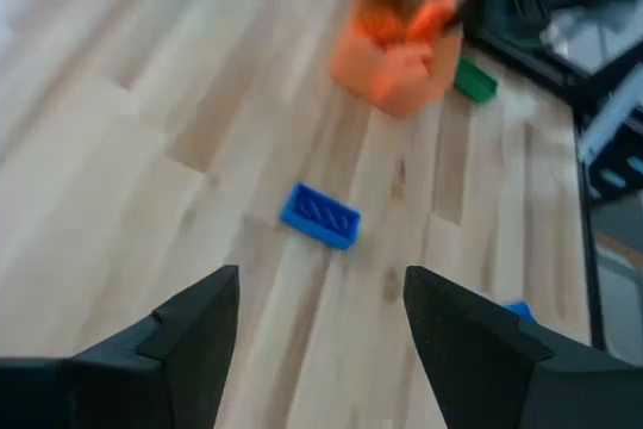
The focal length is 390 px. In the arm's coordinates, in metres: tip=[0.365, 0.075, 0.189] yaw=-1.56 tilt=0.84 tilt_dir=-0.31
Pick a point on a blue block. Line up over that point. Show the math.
Blue block: at (313, 213)
Going straight down, the gripper lands at: (218, 354)
Offset right in the picture ≈ 0.070 m
Offset up in the picture ≈ 0.116 m
Picture right, in the arm's axes = (cos(yaw), sin(yaw)) = (cos(-1.56), sin(-1.56)) = (0.011, -1.000)
Picture up, in the arm's axes = (-sin(yaw), cos(yaw)) = (1.000, 0.011)
Move = offset right × picture right + offset up × picture up = 0.070 × (0.011, -1.000) + 0.116 × (1.000, 0.011) = (0.117, -0.069) m
New position = tip + move = (0.365, 0.075) + (0.117, -0.069) = (0.482, 0.006) m
Length of the move = √(0.117² + (-0.069)²) = 0.136 m
Lined up to begin with (within 0.02 m)? 0.136 ≥ 0.02, so no
